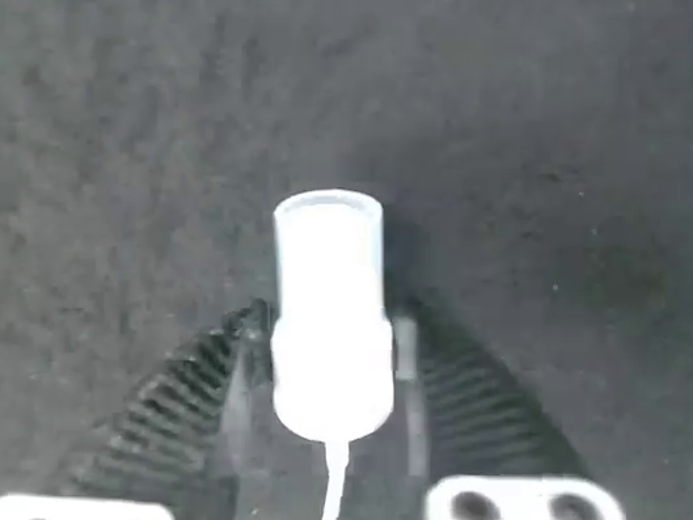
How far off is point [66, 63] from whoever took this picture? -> 113 millimetres
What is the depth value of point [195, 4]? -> 108 millimetres
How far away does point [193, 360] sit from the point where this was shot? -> 109 millimetres
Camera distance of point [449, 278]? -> 128 millimetres
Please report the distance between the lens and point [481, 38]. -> 109 millimetres
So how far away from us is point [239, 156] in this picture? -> 119 millimetres
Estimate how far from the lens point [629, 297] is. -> 130 millimetres
